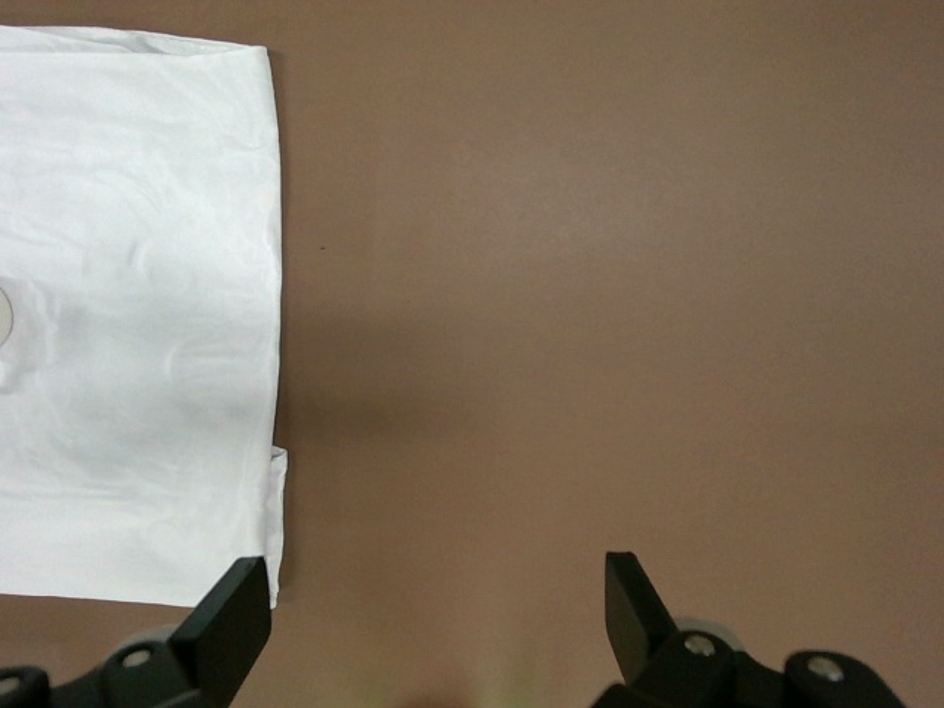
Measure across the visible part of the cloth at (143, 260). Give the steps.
True size ≈ 60.6 cm
Edges: (143, 33), (143, 601)
Size in pixels = 601 − 33 = 568 px
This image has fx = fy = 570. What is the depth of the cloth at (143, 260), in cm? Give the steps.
Depth = focal length × true size ÷ size in pixels = 570 × 60.6 ÷ 568 = 60.8 cm
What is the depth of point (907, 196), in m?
0.601
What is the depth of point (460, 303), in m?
0.616
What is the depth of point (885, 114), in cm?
58.7
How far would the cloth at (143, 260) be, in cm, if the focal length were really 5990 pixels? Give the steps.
Depth = focal length × true size ÷ size in pixels = 5990 × 60.6 ÷ 568 = 639.1 cm
